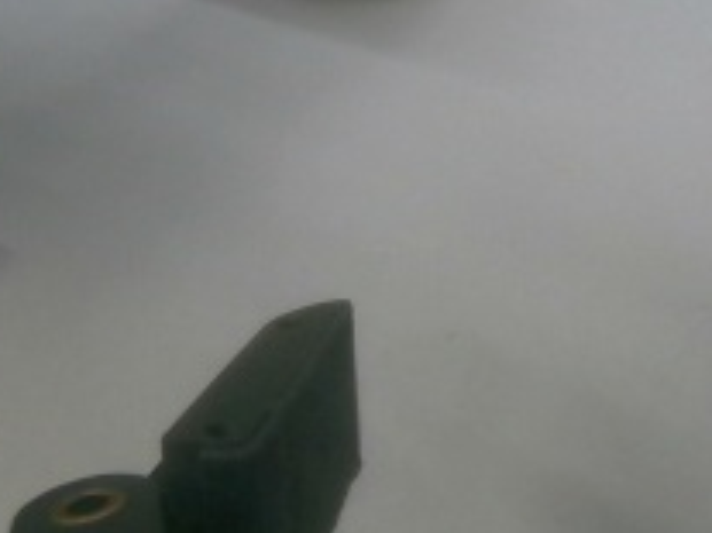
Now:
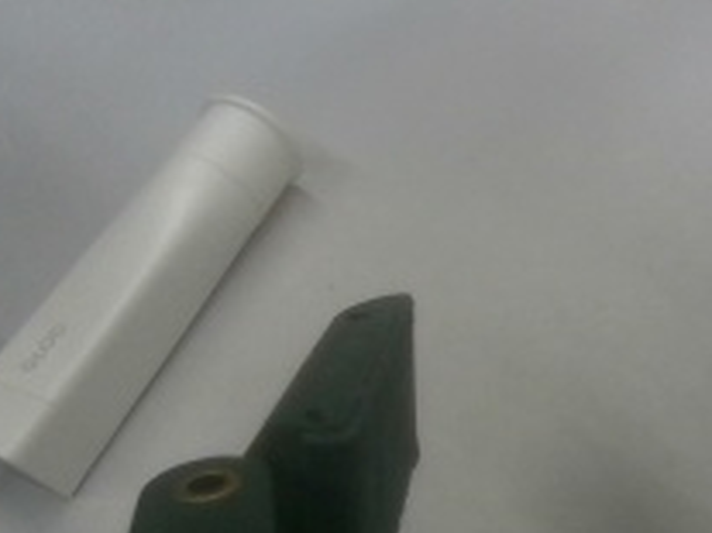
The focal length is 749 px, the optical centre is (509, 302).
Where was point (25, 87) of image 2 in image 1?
out of view
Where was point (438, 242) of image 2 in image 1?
[86, 320]
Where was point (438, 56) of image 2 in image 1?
[114, 135]
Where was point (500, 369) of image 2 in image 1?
[125, 436]
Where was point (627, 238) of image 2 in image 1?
[259, 296]
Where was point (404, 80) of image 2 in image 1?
[78, 162]
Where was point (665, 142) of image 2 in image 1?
[308, 198]
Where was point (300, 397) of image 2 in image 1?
on the gripper
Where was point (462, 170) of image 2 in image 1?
[120, 246]
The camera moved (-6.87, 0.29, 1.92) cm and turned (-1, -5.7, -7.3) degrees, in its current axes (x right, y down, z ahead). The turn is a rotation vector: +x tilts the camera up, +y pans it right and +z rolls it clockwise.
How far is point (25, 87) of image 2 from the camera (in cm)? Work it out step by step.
Match in image 1: out of view, so can't triangulate
Estimated depth ~ 22.4 cm
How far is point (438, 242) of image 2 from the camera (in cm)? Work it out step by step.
Match in image 1: (86, 320)
Lens distortion: small
Without the rotation = (86, 320) rotated by (1, 5.7, 7.3) degrees = (181, 260)
Disparity in x = 181 - 438 = -257 px
Pixels from centre = 181 - 509 = -328 px
Depth = (focal length * move right - pixels from centre * move ahead) / disparity = (749 * (-6.87) - (-328) * 1.92) / (-257) = (-5145.63 - (-629.76)) / (-257) = -4515.87 / (-257) = 17.6 cm
